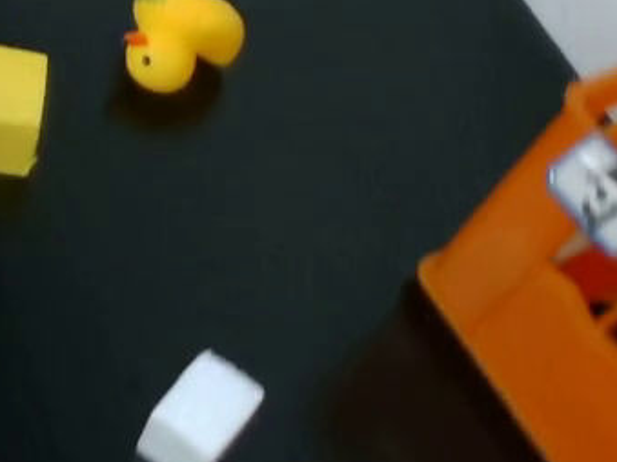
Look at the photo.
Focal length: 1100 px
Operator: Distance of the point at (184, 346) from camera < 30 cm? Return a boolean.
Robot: false
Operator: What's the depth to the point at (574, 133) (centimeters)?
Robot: 37.5
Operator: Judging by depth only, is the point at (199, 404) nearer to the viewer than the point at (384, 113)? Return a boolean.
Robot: true
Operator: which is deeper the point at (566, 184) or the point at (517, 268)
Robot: point at (517, 268)
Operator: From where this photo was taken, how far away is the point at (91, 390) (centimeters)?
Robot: 40.3
